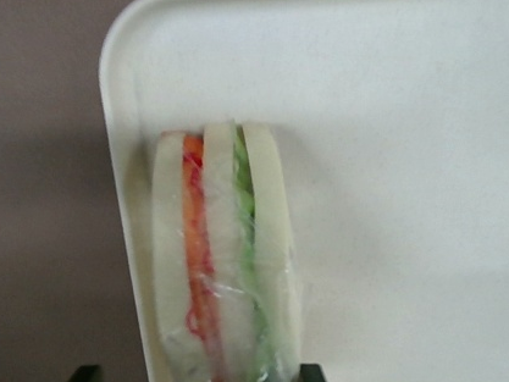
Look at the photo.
forward distance from the gripper tips along the gripper's axis to the tray located at (457, 170): 49 mm
TCP correction for the tray located at (457, 170): 95 mm right, then 68 mm up
the sandwich located at (227, 326) z distance from camera: 141 mm
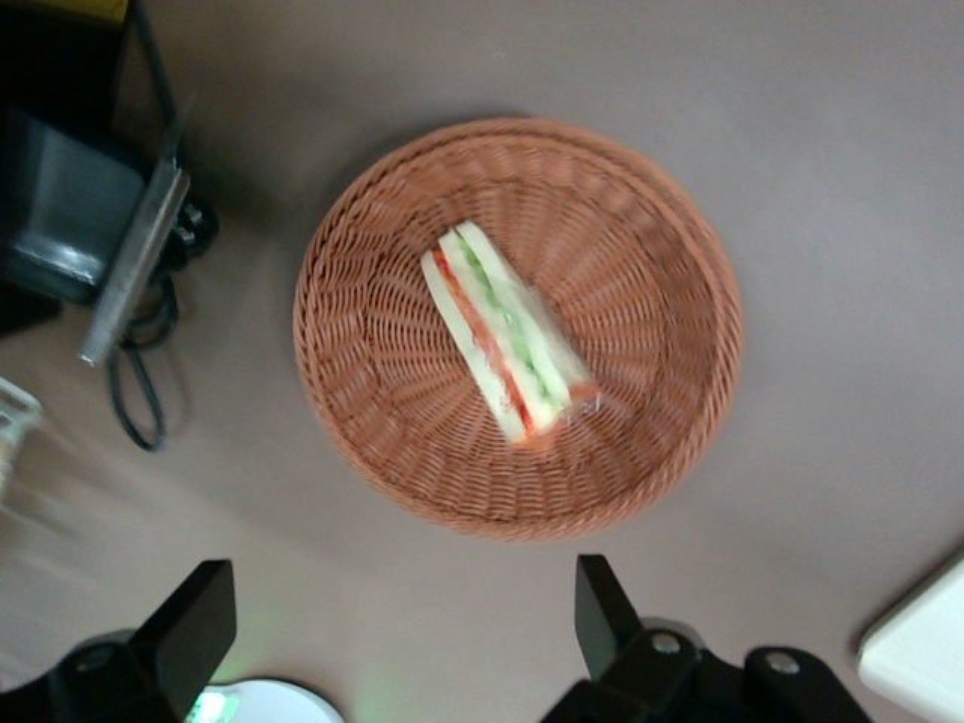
forward distance from the gripper tips along the gripper's axis to the round reddish-brown wicker basket located at (661, 437): 247 mm
